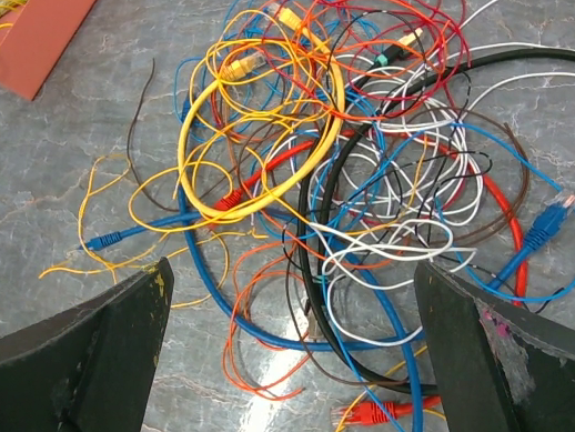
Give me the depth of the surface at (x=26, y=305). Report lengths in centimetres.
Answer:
Around 40.6 cm.
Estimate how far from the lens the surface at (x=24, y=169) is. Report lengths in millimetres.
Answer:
462 mm or so.
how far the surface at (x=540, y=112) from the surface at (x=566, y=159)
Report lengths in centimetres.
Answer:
The distance is about 4.0 cm.
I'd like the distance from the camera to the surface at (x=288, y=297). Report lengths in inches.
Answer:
Roughly 12.6 in from the viewpoint.
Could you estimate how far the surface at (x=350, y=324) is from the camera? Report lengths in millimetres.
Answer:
Roughly 305 mm.
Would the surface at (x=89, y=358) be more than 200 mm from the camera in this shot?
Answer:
no
